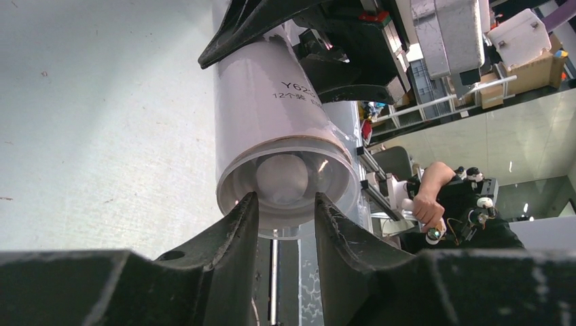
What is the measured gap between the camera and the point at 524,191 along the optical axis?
4624mm

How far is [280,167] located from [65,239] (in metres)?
0.194

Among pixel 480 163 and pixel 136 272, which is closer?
pixel 136 272

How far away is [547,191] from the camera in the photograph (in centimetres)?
450.4

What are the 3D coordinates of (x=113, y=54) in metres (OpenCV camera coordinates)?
(-0.179, -0.112, 0.295)

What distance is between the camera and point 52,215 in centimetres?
21.9

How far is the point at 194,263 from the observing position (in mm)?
65

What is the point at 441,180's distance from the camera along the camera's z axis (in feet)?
3.347

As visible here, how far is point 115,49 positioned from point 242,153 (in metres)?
0.258

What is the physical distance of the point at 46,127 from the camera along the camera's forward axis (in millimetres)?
230

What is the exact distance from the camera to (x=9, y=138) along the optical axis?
209 mm

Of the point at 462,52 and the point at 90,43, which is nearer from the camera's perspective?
the point at 462,52

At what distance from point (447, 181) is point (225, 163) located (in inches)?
43.36

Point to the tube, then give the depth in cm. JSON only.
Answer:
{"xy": [272, 109], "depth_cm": 14.0}

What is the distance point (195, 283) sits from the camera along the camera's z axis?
4.8 cm

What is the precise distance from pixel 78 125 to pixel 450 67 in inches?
11.10

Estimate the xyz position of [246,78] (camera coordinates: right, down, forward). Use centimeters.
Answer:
(-2.5, -4.9, 16.7)
